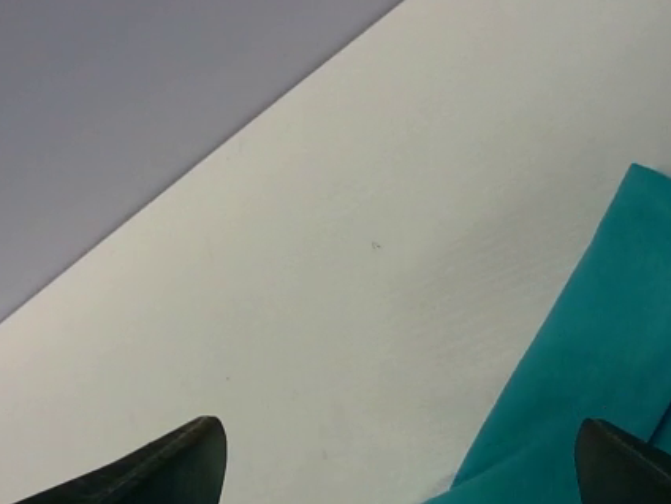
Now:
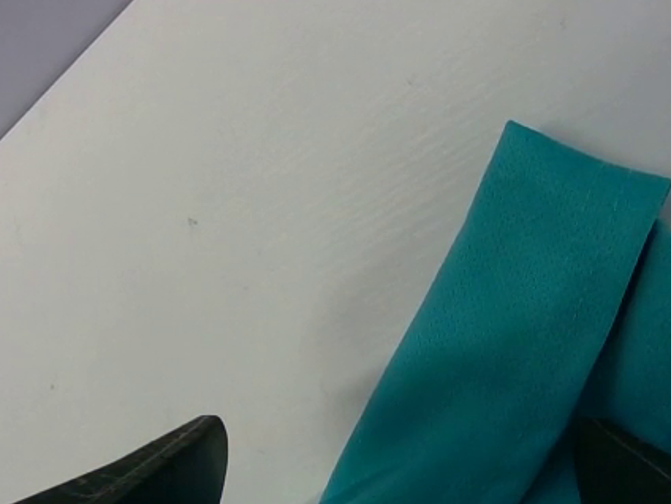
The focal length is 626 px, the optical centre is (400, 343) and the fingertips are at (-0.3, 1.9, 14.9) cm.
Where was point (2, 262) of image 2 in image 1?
[190, 268]
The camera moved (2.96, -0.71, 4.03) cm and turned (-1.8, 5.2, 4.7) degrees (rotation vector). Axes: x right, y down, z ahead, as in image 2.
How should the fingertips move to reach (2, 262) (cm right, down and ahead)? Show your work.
In image 1: (190, 268)
Lens distortion: small
Corrected for the turn = (190, 268) rotated by (1.8, -5.2, -4.7) degrees = (117, 265)
Shift in x = 117 - 2 = 115 px
Pixels from centre = 117 - 400 = -283 px
Depth = (focal length · move right - pixels from centre · move ahead) / shift = (626 · 2.96 - (-283) · 4.03) / 115 = (1852.96 - (-1140.49)) / 115 = 2993.45 / 115 = 26.0 cm
Right of the camera ≈ -16.8 cm
Down from the camera ≈ -3.4 cm
From the fingertips = (right, down, depth) - fingertips = (-16.8, -3.4, 26.0) - (-0.3, 1.9, 14.9) = (-16.5, -5.3, 11.1) cm
Would closing now pinch that exact spot? no
